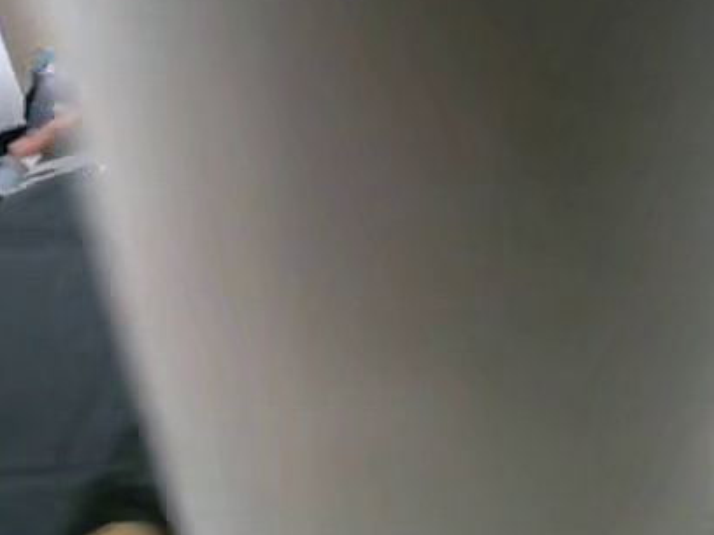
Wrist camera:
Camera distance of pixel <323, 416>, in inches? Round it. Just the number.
2
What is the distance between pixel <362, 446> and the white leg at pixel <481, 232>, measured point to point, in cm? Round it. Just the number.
2
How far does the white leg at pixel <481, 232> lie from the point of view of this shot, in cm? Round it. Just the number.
5
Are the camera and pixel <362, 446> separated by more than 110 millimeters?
no
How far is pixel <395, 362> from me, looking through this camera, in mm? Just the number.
52
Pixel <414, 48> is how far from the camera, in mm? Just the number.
43
